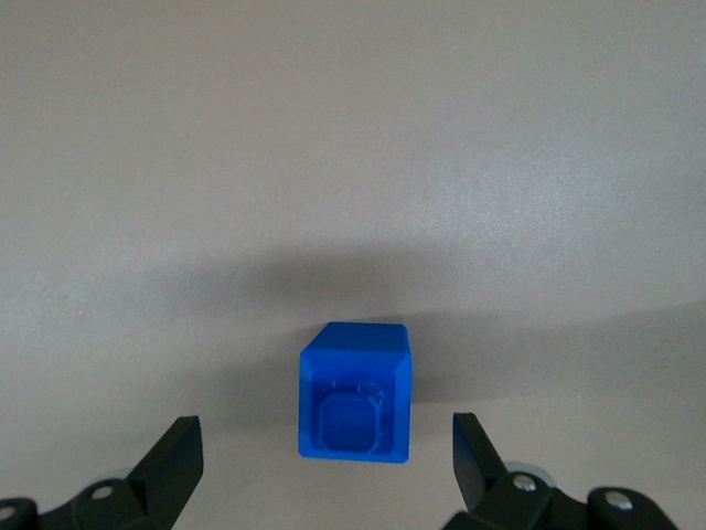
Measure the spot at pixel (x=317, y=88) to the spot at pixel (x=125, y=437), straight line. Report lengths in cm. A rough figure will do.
24 cm
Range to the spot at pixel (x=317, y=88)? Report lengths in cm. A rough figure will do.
24 cm
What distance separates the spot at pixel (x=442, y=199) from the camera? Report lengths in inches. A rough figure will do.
9 in
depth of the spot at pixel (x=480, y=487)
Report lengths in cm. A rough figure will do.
11 cm
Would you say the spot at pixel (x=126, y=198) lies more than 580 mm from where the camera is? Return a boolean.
false
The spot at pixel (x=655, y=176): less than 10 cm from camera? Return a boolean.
false
